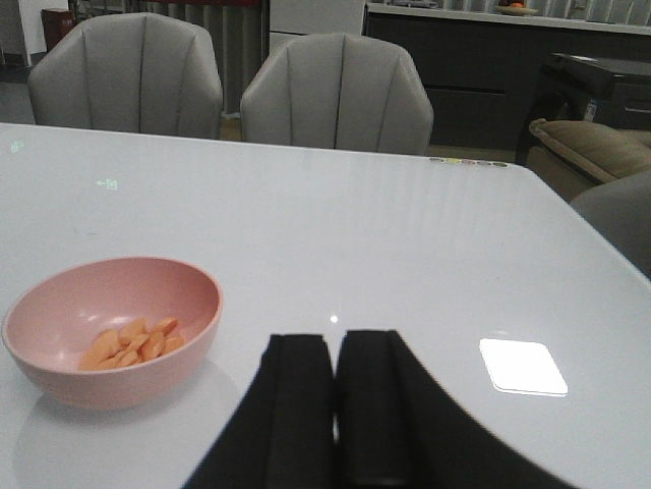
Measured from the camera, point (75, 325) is thirty-eight centimetres away.
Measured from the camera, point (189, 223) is sixty centimetres away.
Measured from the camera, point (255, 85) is one hundred twenty-four centimetres away.
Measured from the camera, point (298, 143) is one hundred thirty-four centimetres away.
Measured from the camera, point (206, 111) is one hundred twenty-seven centimetres away.
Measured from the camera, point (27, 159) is seventy-six centimetres away.
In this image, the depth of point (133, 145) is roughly eighty-six centimetres.
